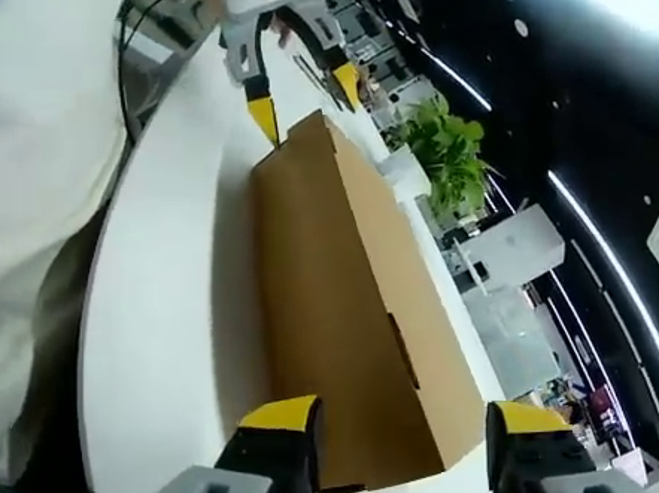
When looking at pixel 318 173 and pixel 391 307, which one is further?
pixel 318 173

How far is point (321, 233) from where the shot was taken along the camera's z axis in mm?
206

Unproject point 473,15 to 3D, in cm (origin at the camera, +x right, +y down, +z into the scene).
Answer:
(161.4, -300.9, 287.7)

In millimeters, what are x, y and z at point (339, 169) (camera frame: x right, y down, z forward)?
(6, -56, 222)

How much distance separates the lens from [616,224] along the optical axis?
2358mm

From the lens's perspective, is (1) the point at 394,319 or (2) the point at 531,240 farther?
(2) the point at 531,240

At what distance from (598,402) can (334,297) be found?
3.580m

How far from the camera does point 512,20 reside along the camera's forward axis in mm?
2236

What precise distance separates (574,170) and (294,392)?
404.8 cm

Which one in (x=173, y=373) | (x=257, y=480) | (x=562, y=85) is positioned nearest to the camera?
(x=257, y=480)

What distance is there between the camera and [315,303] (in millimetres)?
185

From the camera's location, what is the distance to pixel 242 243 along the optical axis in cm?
24.3

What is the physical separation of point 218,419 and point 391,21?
6.314m

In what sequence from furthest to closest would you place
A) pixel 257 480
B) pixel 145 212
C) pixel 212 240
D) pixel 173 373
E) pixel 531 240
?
pixel 531 240 → pixel 212 240 → pixel 145 212 → pixel 173 373 → pixel 257 480

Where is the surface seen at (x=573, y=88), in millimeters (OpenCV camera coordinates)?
(2188, -1583, 2018)

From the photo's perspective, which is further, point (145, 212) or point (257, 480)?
point (145, 212)

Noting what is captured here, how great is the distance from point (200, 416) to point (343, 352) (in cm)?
8.5

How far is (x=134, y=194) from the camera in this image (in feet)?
0.553

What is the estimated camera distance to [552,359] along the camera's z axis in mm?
932

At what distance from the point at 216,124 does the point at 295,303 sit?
0.691 ft

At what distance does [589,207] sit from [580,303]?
2.288m

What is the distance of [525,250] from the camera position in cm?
453.2

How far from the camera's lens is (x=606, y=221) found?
255.9cm
